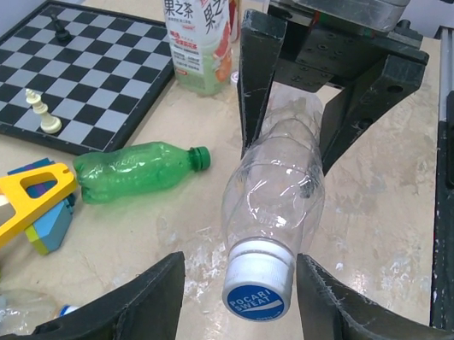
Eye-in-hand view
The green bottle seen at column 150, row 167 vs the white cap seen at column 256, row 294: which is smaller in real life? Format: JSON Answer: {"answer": "white cap"}
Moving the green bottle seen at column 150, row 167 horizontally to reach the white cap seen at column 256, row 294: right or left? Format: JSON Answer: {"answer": "right"}
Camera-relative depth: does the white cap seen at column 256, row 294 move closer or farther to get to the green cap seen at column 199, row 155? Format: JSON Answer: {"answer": "farther"}
